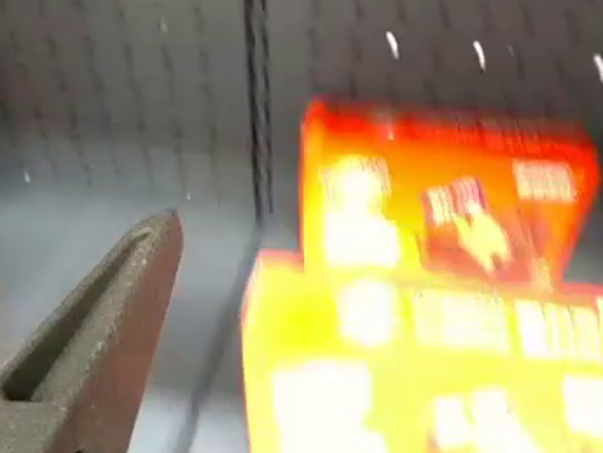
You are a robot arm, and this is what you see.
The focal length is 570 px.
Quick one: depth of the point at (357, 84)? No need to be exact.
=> About 40 centimeters
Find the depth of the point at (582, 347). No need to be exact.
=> About 23 centimeters
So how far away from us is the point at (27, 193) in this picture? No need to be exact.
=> About 50 centimeters
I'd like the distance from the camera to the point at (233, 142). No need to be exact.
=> About 45 centimeters
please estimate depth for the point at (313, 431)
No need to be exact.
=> About 26 centimeters
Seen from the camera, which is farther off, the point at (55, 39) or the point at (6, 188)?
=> The point at (6, 188)
